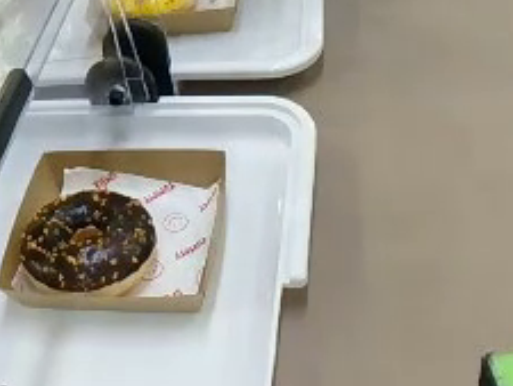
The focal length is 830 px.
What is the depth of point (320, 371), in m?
0.491
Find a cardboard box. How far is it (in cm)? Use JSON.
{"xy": [188, 165], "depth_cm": 60.4}
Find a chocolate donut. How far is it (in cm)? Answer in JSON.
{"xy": [92, 243], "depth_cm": 55.3}
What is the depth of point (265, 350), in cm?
48.8
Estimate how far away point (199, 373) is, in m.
0.497
